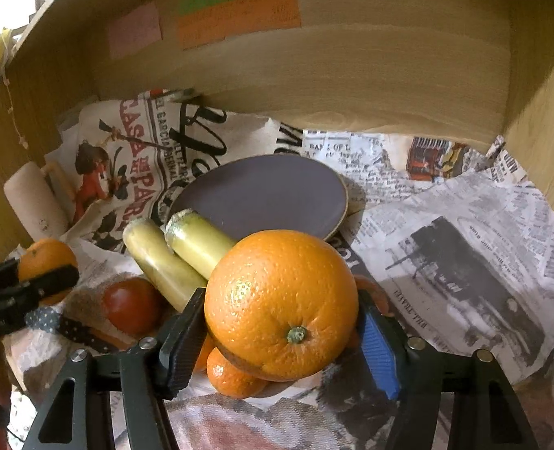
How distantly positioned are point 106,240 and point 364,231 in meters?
0.307

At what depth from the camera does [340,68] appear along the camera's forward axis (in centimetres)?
29.6

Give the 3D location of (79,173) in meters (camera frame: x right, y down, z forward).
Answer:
(-0.356, -0.095, 0.343)

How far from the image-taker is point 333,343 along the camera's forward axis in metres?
0.084

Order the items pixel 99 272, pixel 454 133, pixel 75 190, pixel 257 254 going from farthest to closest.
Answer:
1. pixel 75 190
2. pixel 454 133
3. pixel 99 272
4. pixel 257 254

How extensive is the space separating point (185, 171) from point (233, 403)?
317 millimetres

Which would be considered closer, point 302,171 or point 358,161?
point 302,171

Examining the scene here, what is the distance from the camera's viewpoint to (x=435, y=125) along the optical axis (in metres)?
0.300

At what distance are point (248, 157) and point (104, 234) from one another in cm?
23.4

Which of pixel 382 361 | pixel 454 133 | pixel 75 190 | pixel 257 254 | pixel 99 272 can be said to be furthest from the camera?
pixel 75 190

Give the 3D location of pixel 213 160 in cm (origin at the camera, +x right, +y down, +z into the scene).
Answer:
(-9.5, -9.6, 35.8)

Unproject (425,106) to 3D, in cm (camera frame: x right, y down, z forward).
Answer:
(21.4, -17.3, 28.8)

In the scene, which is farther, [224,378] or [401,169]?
[401,169]

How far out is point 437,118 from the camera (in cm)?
29.2

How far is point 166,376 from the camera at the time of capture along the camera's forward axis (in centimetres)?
6.1

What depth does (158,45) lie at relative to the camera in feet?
1.058

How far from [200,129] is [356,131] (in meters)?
0.230

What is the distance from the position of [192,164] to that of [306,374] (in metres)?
0.335

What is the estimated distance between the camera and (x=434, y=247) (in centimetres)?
20.0

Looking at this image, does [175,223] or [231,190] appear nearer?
[175,223]

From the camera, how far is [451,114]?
0.911ft

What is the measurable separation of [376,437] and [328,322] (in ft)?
0.281

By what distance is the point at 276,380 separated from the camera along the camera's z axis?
8.8cm
